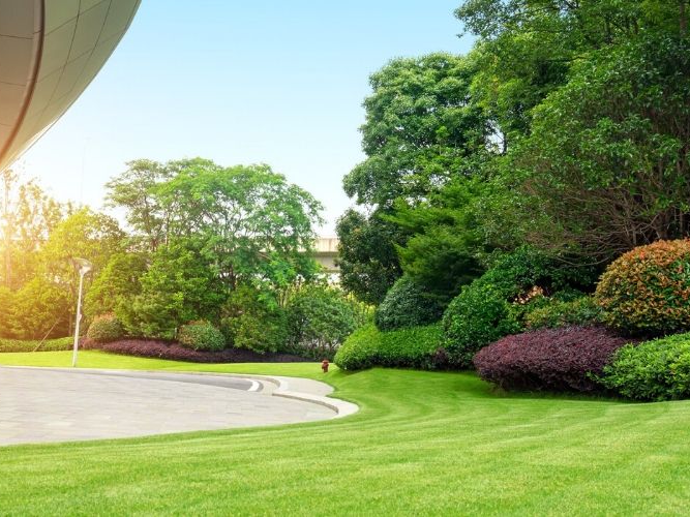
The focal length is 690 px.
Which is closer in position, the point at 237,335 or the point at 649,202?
the point at 649,202

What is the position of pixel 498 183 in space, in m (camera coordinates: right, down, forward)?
(3.76, -1.84, 16.88)

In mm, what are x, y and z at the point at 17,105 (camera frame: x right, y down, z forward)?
(-8194, -3817, 17562)

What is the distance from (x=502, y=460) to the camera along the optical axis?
4.53 metres

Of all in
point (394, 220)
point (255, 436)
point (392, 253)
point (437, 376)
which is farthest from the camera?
point (392, 253)

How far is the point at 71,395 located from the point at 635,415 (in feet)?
32.6

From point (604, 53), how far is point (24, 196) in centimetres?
4220

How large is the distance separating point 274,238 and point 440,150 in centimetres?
1280

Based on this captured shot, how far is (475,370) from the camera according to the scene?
18.3 meters

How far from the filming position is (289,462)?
457 cm

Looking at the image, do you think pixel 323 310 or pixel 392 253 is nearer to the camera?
pixel 392 253

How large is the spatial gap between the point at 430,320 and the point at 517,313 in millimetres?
5442

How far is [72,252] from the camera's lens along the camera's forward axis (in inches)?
1722

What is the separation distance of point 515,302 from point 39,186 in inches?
1570

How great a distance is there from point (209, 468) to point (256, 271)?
1341 inches

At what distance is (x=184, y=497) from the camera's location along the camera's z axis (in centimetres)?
355

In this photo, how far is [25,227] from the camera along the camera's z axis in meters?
47.6

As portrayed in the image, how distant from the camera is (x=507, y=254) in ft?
59.0

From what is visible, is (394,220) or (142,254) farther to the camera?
(142,254)

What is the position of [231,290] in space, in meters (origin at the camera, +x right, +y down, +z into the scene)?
(-6.61, 1.84, 40.52)

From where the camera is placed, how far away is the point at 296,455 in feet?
16.2

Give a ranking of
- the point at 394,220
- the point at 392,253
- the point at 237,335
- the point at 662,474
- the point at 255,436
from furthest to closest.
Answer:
the point at 237,335 > the point at 392,253 > the point at 394,220 > the point at 255,436 > the point at 662,474

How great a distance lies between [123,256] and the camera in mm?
41057
